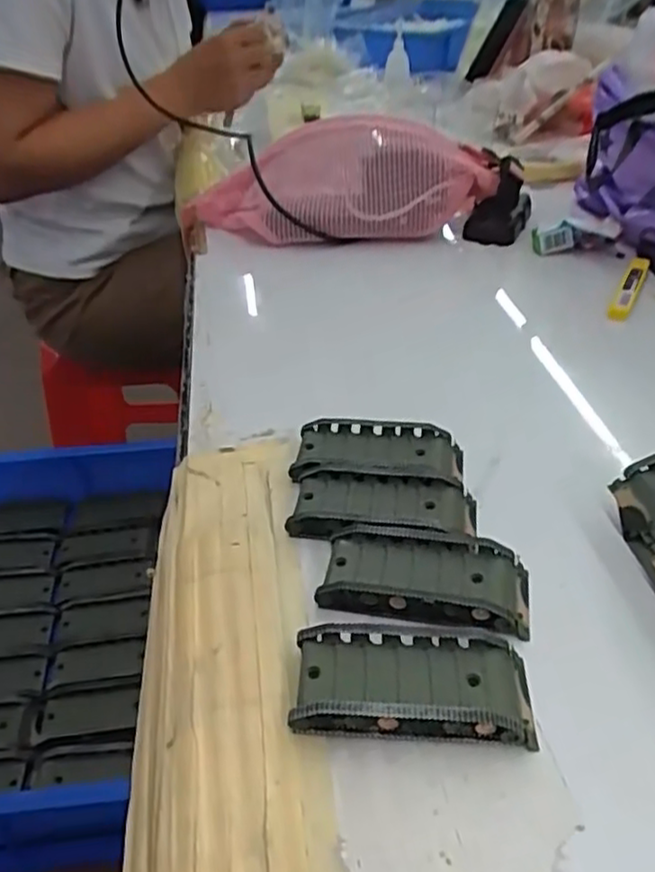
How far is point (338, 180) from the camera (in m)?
0.651
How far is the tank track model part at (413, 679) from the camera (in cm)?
29.0
